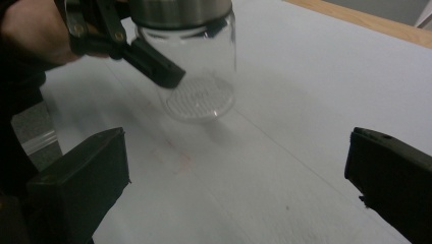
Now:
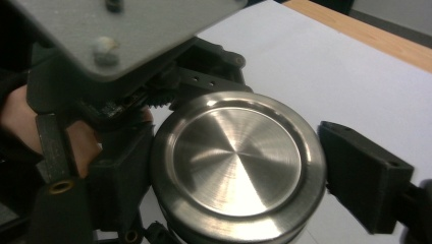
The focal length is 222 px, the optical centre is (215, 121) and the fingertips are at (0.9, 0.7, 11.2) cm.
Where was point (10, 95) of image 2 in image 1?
[7, 10]
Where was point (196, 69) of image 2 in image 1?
out of view
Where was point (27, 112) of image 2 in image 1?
[31, 10]
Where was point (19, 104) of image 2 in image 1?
[19, 10]
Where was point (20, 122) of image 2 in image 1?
[22, 23]
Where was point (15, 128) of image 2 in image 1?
[16, 30]
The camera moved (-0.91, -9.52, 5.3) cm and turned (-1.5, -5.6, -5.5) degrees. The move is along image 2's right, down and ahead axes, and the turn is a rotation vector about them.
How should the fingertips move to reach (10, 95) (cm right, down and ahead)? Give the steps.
Match in image 1: (7, 10)
Lens distortion: small
Without the rotation = (7, 10) rotated by (1.5, 5.6, 5.5) degrees = (53, -6)
Parallax in y = -6 - 95 = -101 px
Pixels from centre = -6 - 121 = -127 px
Depth = (focal length × move down - pixels from centre × move ahead) / parallax = (222 × (-9.52) - (-127) × 5.3) / (-101) = (-2113.44 - (-673.1)) / (-101) = -1440.34 / (-101) = 14.3 cm
Right of the camera = (x - centre x) × depth / focal length = (10 - 215) × 14.3 / 222 = -13.2 cm
Down from the camera = (y - centre y) × depth / focal length = (95 - 121) × 14.3 / 222 = -1.7 cm
From the fingertips = (right, down, depth) - fingertips = (-13.2, -1.7, 14.3) - (0.9, 0.7, 11.2) = (-14.1, -2.4, 3.1) cm
Would the fingertips close on that exact spot? no
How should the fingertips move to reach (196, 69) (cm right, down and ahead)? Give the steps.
Match in image 1: out of view, so can't triangulate
Estimated depth ≈ 13.6 cm
Right of the camera = (x - centre x) × depth / focal length = (196 - 215) × 13.6 / 222 = -1.2 cm
Down from the camera = (y - centre y) × depth / focal length = (69 - 121) × 13.6 / 222 = -3.2 cm
From the fingertips = (right, down, depth) - fingertips = (-1.2, -3.2, 13.6) - (0.9, 0.7, 11.2) = (-2.1, -3.9, 2.4) cm
Would the fingertips close on that exact spot? no
